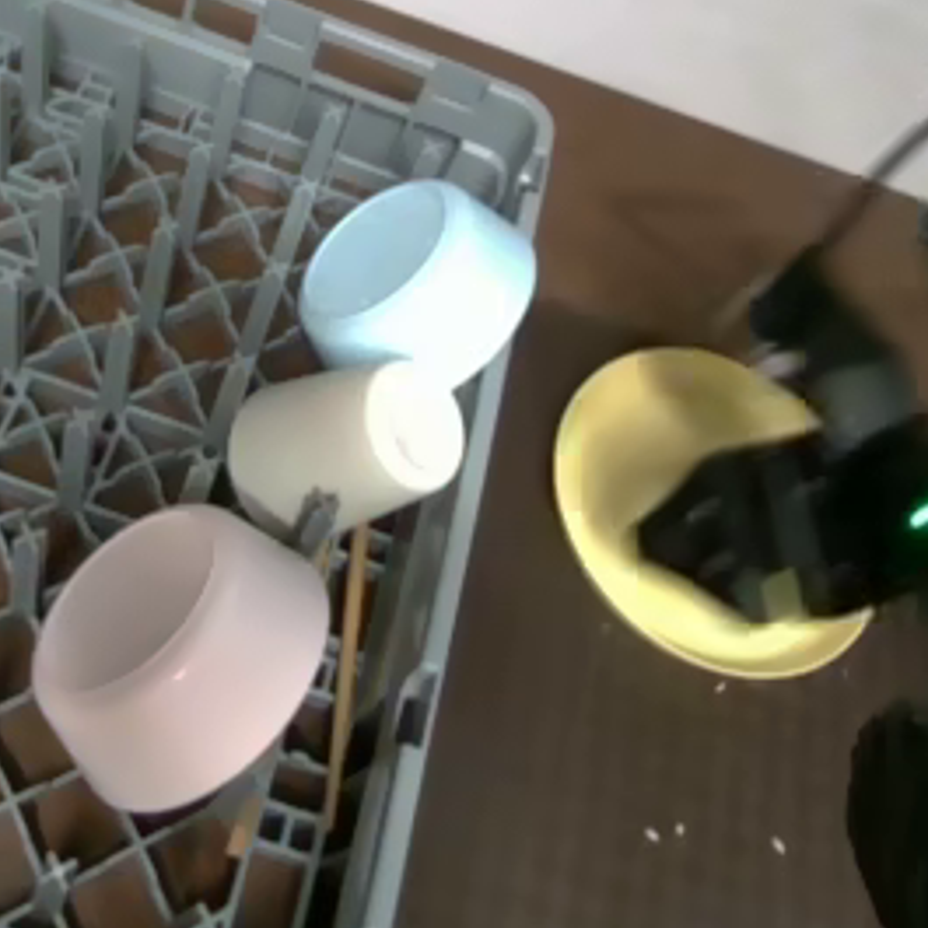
1. Before the grasp: does the cup at pixel (180, 642) fit within a 9 in grip aperture?
yes
